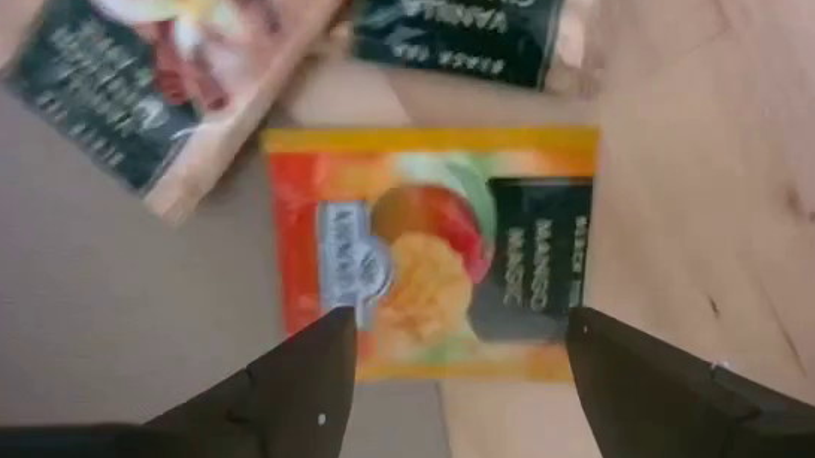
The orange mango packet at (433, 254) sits 0.019 m from the gripper's fingertips.
